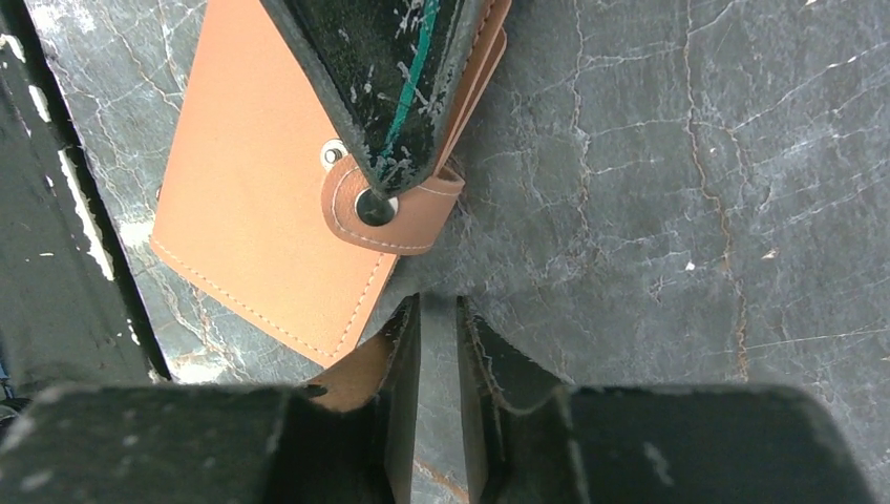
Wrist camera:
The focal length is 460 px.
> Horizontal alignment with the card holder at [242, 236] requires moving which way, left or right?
left
